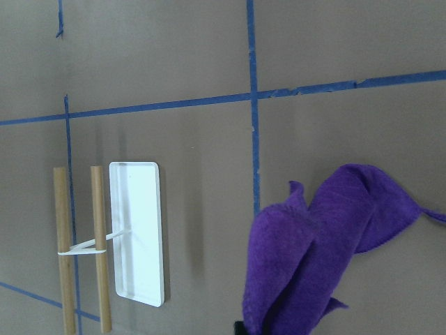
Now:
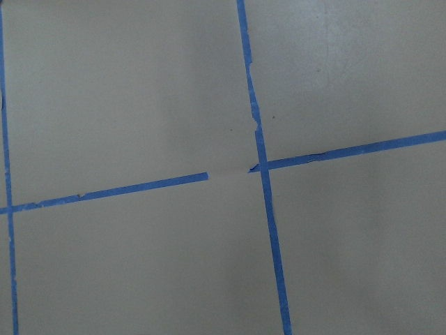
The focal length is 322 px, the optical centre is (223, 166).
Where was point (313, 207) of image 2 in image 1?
out of view
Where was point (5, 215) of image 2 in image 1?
[248, 101]
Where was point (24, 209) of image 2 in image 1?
[273, 95]
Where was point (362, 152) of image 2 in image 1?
out of view
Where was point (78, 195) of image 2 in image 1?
[354, 81]
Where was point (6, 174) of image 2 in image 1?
[251, 53]
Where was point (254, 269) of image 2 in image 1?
out of view
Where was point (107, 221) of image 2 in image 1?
[396, 115]
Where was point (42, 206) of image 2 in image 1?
[299, 93]
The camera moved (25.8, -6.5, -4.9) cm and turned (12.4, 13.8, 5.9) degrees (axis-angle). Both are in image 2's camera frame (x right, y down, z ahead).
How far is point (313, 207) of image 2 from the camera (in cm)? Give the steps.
In image 1: out of view, so can't triangulate
Depth by eye ≈ 37.1 cm
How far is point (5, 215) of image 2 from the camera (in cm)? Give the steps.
In image 1: (248, 101)
Lens distortion: small
With the camera's turn undone = (248, 101) rotated by (-12.4, -13.8, -5.9) degrees = (167, 173)
Disparity in x = 167 − 5 = 162 px
Pixels from centre = 167 − 223 = -56 px
Depth = (focal length × move right − pixels from centre × move ahead) / disparity = (322 × 25.8 − (-56) × (-4.9)) / 162 = (8307.6 − 274.4) / 162 = 8033.2 / 162 = 49.6 cm
